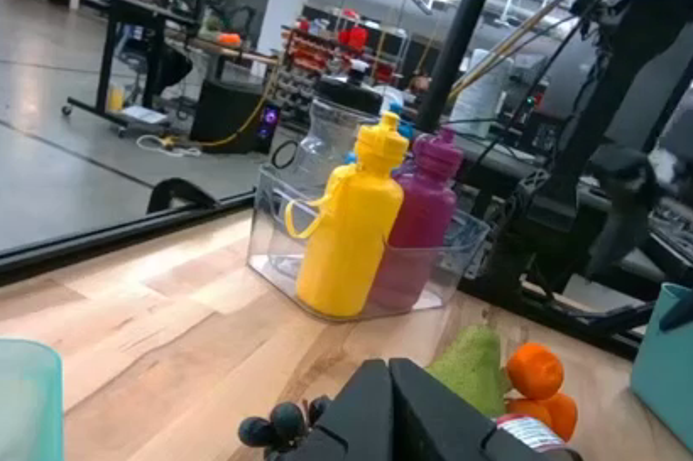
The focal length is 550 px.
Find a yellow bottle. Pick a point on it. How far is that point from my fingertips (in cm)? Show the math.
Where the fingertips would meet: at (390, 379), depth ≈ 11.0 cm
Yellow bottle: at (362, 200), depth ≈ 49.0 cm
Forward = object depth - fingertip depth = 49.0 - 11.0 = 38.0 cm
Right of the fingertips ≈ 1.1 cm
Down from the fingertips ≈ -9.4 cm
Total distance = √(forward² + right² + down²) = √(38.0² + 1.1² + (-9.4)²) = 39.2 cm
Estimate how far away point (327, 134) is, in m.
0.541
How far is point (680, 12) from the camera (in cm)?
57.2
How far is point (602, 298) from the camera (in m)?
0.892
